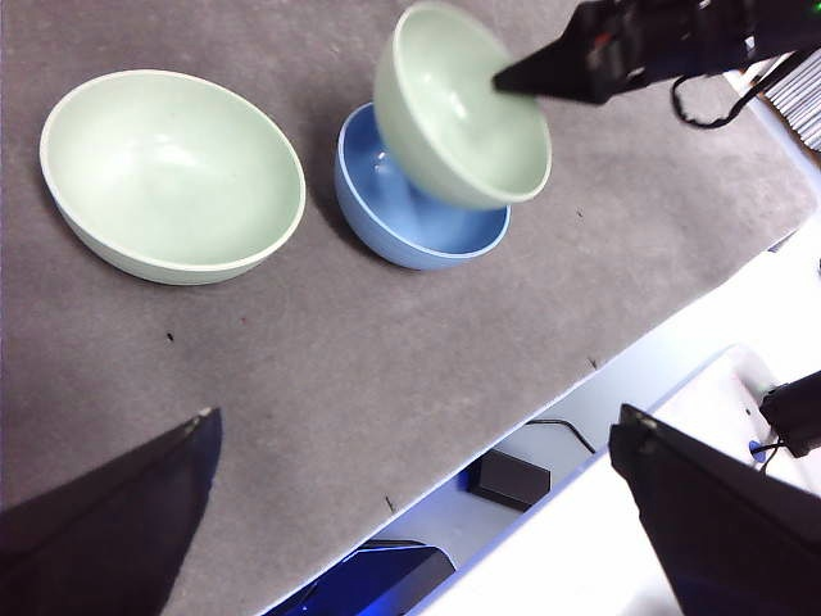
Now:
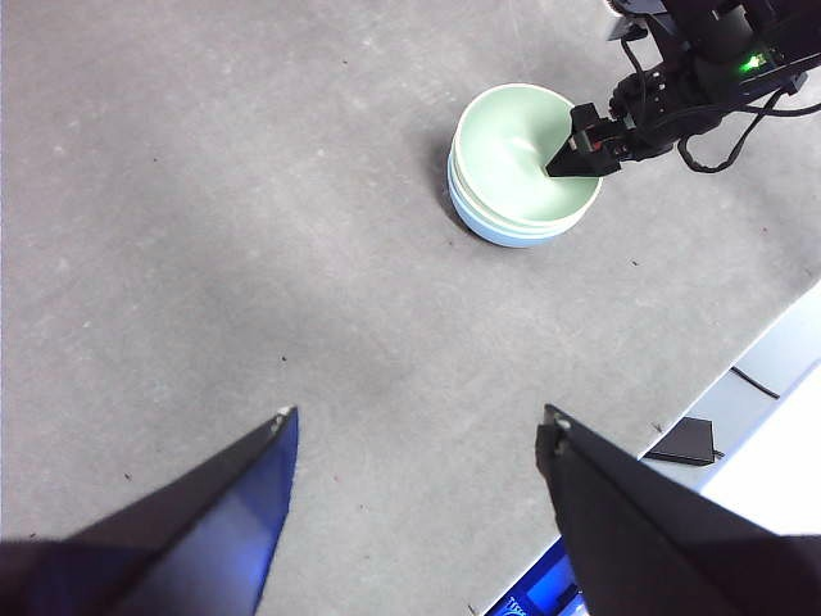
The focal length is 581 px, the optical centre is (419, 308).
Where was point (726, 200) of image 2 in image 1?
[656, 193]
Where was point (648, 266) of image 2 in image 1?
[591, 221]
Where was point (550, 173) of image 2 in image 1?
[526, 95]
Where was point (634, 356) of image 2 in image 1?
[575, 292]
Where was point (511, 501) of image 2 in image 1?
[446, 395]
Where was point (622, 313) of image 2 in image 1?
[567, 252]
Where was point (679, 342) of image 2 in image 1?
[614, 293]
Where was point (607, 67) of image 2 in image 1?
hidden
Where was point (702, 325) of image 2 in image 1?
[634, 285]
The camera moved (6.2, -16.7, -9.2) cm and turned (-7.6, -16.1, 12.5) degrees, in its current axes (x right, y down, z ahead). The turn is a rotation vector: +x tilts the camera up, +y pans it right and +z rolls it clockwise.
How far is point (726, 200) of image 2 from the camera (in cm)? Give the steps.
Same point in image 1: (656, 193)
Lens distortion: small
Without the rotation = (656, 193) rotated by (7.6, 16.1, -12.5) degrees = (844, 1)
Disparity in y = 1 - 200 = -199 px
Pixels from centre = 1 - 308 = -307 px
Depth = (focal length · move down - pixels from centre · move ahead) / disparity = (581 · (-16.7) - (-307) · (-9.2)) / (-199) = (-9702.7 - 2824.4) / (-199) = -12527.1 / (-199) = 63.0 cm
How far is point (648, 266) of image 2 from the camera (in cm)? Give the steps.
Same point in image 1: (591, 221)
Lens distortion: small
Without the rotation = (591, 221) rotated by (7.6, 16.1, -12.5) degrees = (762, 61)
Disparity in y = 61 - 266 = -205 px
Pixels from centre = 61 - 308 = -247 px
Depth = (focal length · move down - pixels from centre · move ahead) / disparity = (581 · (-16.7) - (-247) · (-9.2)) / (-205) = (-9702.7 - 2272.4) / (-205) = -11975.1 / (-205) = 58.4 cm
